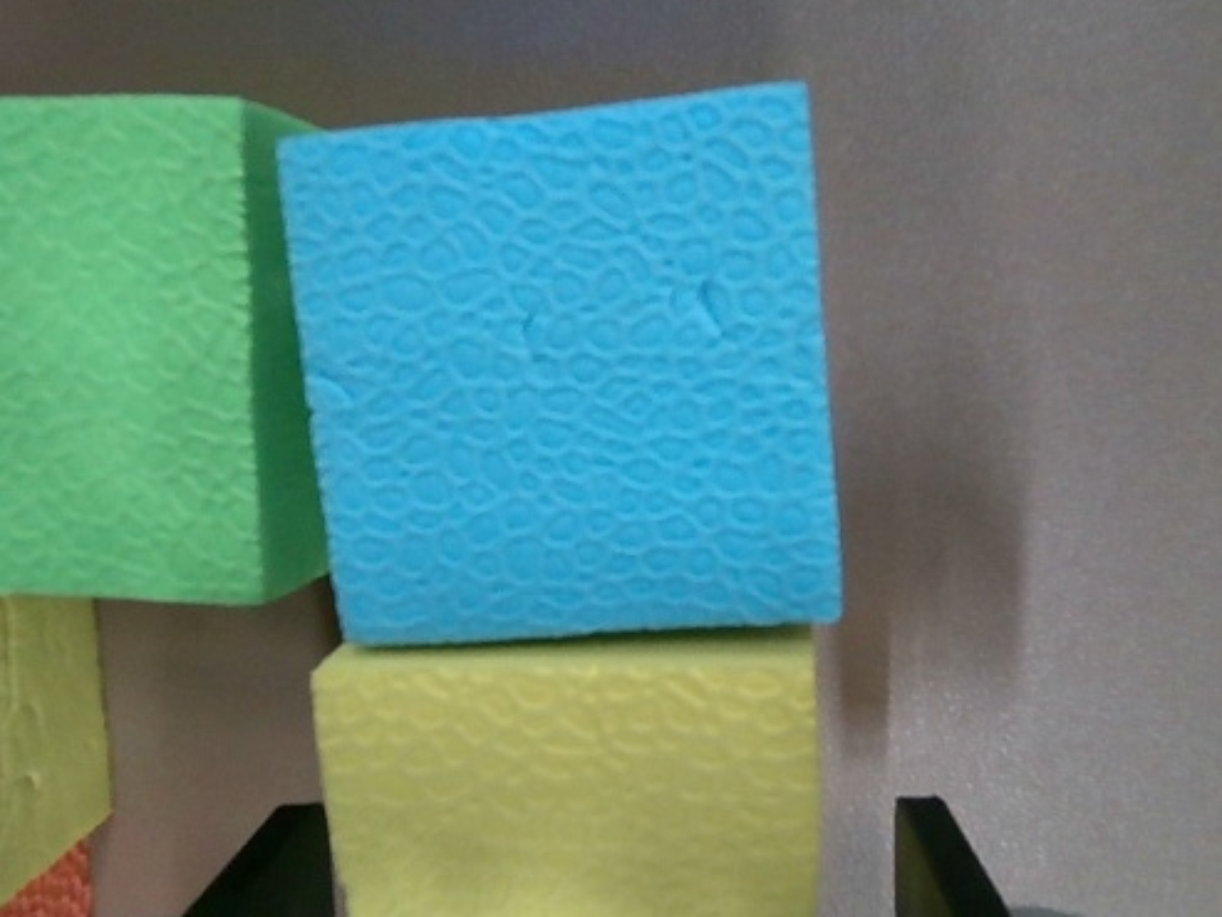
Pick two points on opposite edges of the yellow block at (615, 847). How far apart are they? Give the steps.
Actual size ≈ 5.6 cm
Edge pixels: (337, 860), (817, 839)
Size in pixels = √((817 - 337)² + (860 - 839)²) = 480 px
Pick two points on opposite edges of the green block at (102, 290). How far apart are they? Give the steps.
Actual size ≈ 5.7 cm
Edge pixels: (102, 97), (102, 596)
Size in pixels = 596 - 97 = 499 px
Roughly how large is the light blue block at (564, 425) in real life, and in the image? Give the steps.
Actual size ≈ 5.6 cm
Edge pixels: (542, 116), (579, 633)
Size in pixels = √((579 - 542)² + (633 - 116)²) = 518 px
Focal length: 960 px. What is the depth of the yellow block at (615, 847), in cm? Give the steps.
Depth = focal length · actual size / size in pixels = 960 · 5.6 / 480 = 11.2 cm
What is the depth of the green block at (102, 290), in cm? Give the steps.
Depth = focal length · actual size / size in pixels = 960 · 5.7 / 499 = 11.0 cm
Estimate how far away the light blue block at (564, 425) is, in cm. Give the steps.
Depth = focal length · actual size / size in pixels = 960 · 5.6 / 518 = 10.4 cm
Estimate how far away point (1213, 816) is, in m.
0.17
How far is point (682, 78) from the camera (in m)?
0.16
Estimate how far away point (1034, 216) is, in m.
0.15
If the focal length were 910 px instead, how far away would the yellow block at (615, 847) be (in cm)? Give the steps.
Depth = focal length · actual size / size in pixels = 910 · 5.6 / 480 = 10.6 cm
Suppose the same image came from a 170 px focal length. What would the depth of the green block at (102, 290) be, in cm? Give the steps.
Depth = focal length · actual size / size in pixels = 170 · 5.7 / 499 = 1.9 cm
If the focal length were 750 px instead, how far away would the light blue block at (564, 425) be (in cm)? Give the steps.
Depth = focal length · actual size / size in pixels = 750 · 5.6 / 518 = 8.1 cm
